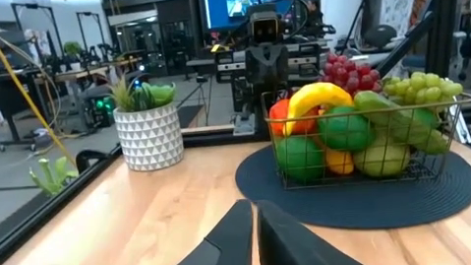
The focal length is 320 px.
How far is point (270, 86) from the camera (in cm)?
67.7
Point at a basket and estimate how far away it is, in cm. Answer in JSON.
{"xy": [339, 152], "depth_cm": 48.3}
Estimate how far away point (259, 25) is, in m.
0.551
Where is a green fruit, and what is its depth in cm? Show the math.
Location: (297, 152)
Opposite edges: (277, 163), (322, 154)
Size in pixels = √((322 − 277)² + (163 − 154)²) = 46 px
Real size ≈ 6.9 cm
Depth = focal length × real size ÷ size in pixels = 320 × 6.9 ÷ 46 = 48.0 cm
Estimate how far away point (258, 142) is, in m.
0.746
